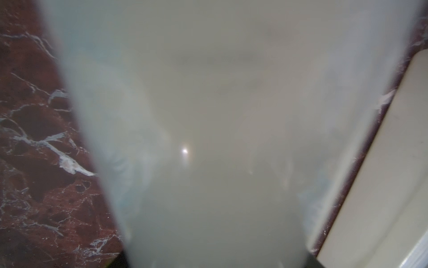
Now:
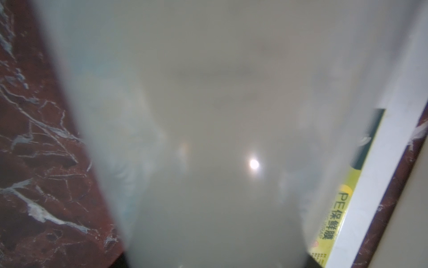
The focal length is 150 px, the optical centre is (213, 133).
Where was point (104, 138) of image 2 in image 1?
[138, 95]
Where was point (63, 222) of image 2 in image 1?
[92, 174]
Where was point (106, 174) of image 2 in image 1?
[136, 129]
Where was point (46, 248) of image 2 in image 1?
[73, 199]
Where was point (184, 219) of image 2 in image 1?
[201, 171]
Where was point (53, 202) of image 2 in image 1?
[85, 155]
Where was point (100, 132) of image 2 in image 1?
[135, 90]
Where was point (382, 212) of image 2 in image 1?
[354, 164]
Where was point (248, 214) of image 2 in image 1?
[254, 166]
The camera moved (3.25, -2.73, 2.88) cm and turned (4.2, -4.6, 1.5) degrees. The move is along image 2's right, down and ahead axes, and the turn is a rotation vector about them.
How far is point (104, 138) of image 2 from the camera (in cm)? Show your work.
In image 1: (138, 95)
Lens distortion: small
Corrected for the turn = (138, 95) rotated by (-4.2, 4.6, -1.5) degrees = (153, 109)
Disparity in x = 153 - 104 = 49 px
Pixels from centre = 153 - 213 = -60 px
Depth = (focal length * move right - pixels from centre * move ahead) / disparity = (150 * 3.25 - (-60) * 2.88) / 49 = (487.5 - (-172.8)) / 49 = 660.3 / 49 = 13.5 cm
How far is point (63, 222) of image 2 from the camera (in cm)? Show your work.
In image 1: (92, 174)
Lens distortion: small, but non-square pixels can throw off triangulation
Estimated depth ≈ 16.7 cm
